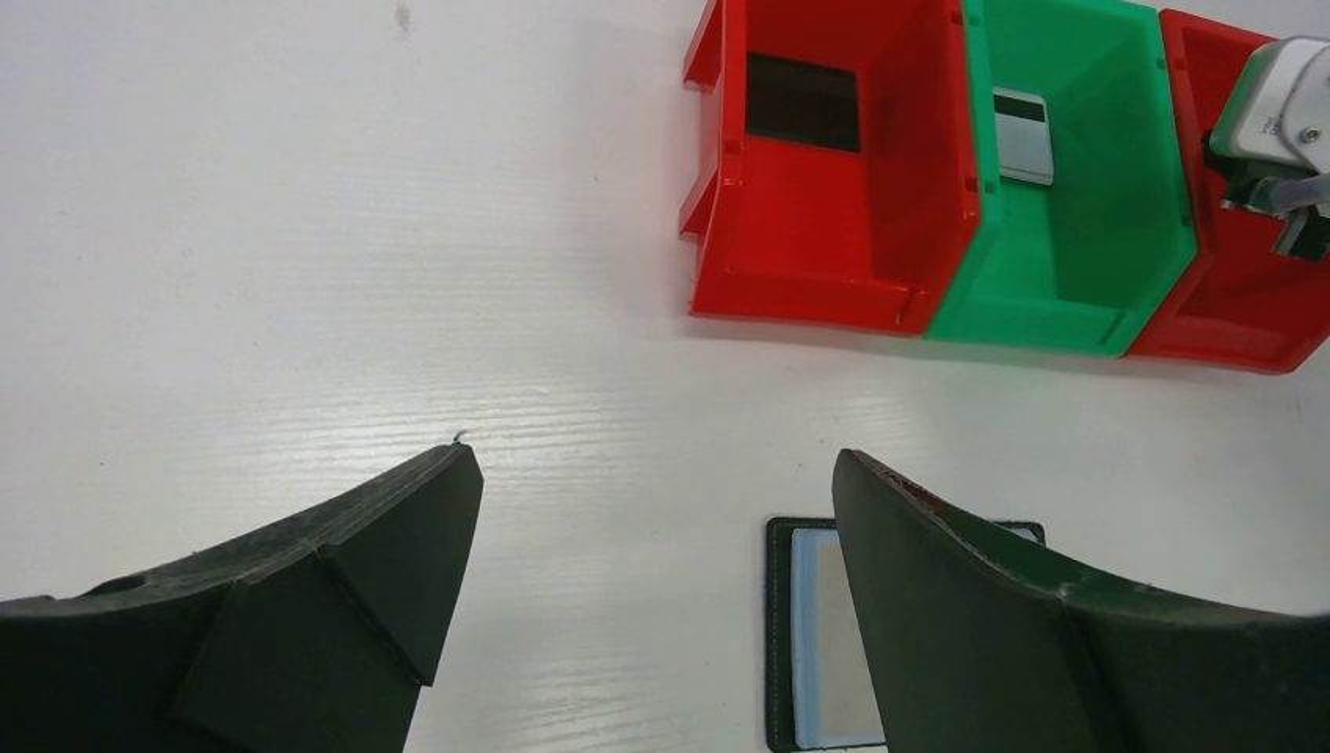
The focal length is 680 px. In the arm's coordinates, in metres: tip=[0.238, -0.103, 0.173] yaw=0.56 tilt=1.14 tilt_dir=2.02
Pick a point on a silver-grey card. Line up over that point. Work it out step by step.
Silver-grey card: pixel (1024, 137)
Going straight down, the gripper lands at: (582, 505)
Gap right in the image ~ 0.254 m
Gap up in the image ~ 0.221 m
Image right, in the arm's axes = (cos(yaw), sin(yaw)) = (cos(0.56), sin(0.56)) = (0.847, 0.531)
Image up, in the arm's axes = (-sin(yaw), cos(yaw)) = (-0.531, 0.847)
Move = gap right * image right + gap up * image up = 0.254 * (0.847, 0.531) + 0.221 * (-0.531, 0.847) = (0.098, 0.322) m
Goal = tip + move = (0.238, -0.103) + (0.098, 0.322) = (0.336, 0.219) m
Distance to move = sqrt(0.098**2 + 0.322**2) = 0.337 m
Lined up already (within 0.02 m)? 0.337 >= 0.02, so no
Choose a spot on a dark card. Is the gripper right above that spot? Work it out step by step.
Dark card: pixel (800, 102)
Going straight down, the gripper lands at: (582, 505)
Gap right in the image ~ 0.112 m
Gap up in the image ~ 0.224 m
Image right, in the arm's axes = (cos(yaw), sin(yaw)) = (cos(0.56), sin(0.56)) = (0.847, 0.531)
Image up, in the arm's axes = (-sin(yaw), cos(yaw)) = (-0.531, 0.847)
Move = gap right * image right + gap up * image up = 0.112 * (0.847, 0.531) + 0.224 * (-0.531, 0.847) = (-0.024, 0.249) m
Goal = tip + move = (0.238, -0.103) + (-0.024, 0.249) = (0.214, 0.146) m
Distance to move = sqrt((-0.024)**2 + 0.249**2) = 0.250 m
Lined up (within 0.02 m)? 0.250 >= 0.02, so no
